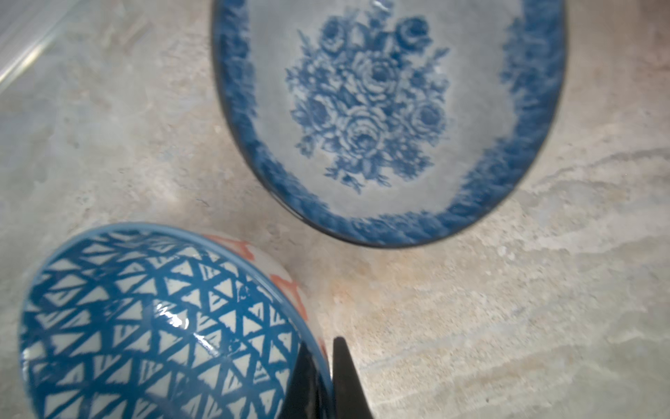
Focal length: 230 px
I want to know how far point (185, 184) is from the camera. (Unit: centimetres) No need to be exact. about 13 centimetres
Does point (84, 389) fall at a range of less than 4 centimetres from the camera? no
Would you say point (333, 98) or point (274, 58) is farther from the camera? point (333, 98)
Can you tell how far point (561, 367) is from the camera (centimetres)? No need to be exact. about 16 centimetres
